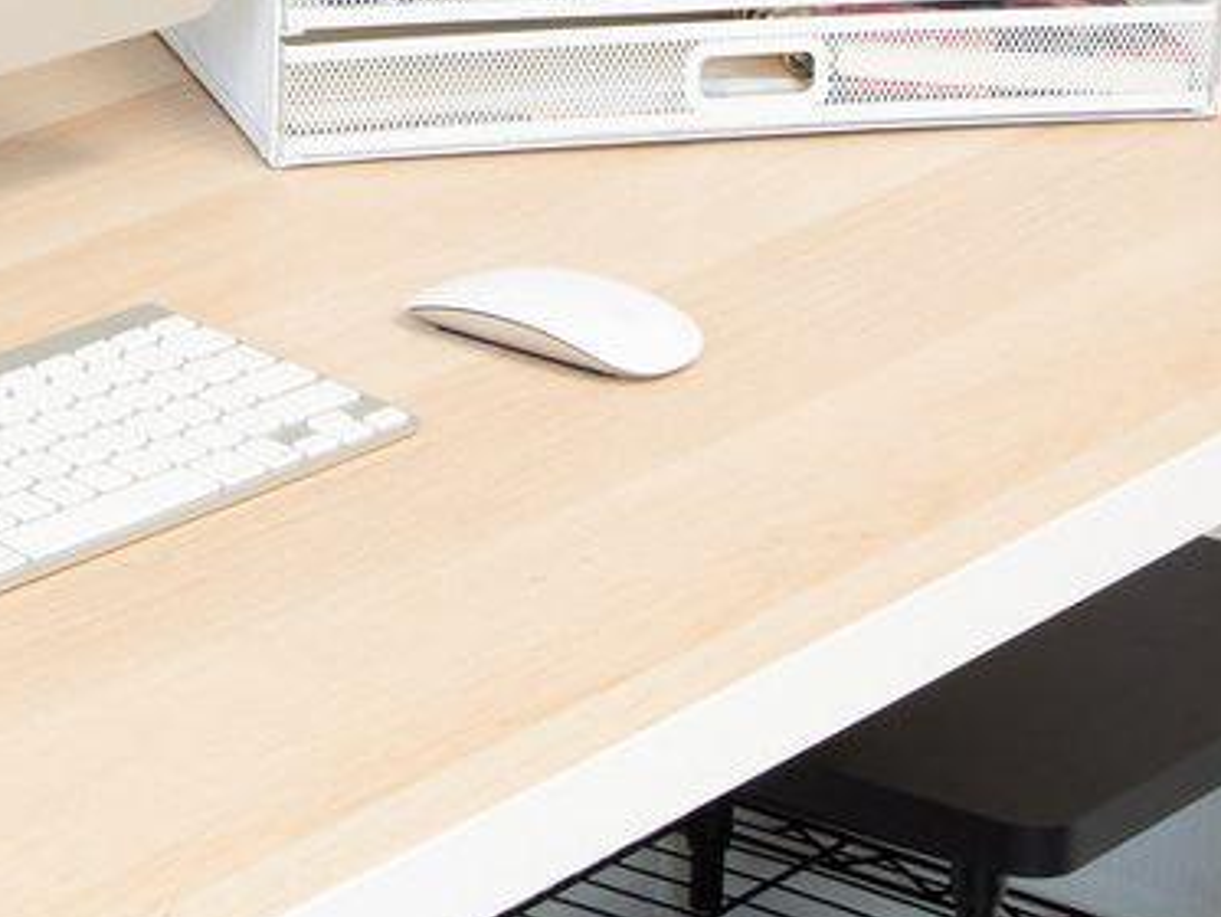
- the white wireless mouse depth (from camera) (feet): 6.0
